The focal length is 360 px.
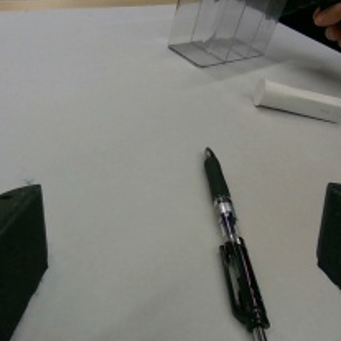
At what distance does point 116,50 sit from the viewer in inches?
15.32

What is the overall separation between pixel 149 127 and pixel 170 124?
21 mm

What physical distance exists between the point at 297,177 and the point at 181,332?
0.550 ft

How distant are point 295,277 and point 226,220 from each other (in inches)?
2.01

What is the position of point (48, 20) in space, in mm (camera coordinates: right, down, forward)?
(-141, -173, 410)

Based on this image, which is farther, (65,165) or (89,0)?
(89,0)

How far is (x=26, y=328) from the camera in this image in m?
0.15

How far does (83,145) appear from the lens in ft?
0.83

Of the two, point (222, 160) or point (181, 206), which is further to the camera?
point (222, 160)

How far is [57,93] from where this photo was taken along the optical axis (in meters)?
0.30

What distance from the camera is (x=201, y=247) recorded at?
8.23 inches

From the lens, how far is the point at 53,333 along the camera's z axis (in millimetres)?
152

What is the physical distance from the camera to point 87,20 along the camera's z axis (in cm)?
43.7

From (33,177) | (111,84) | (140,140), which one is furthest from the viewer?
(111,84)

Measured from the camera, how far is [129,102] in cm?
31.3

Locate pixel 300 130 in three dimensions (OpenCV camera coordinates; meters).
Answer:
(0.123, -0.037, 0.346)

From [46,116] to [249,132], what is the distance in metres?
0.17
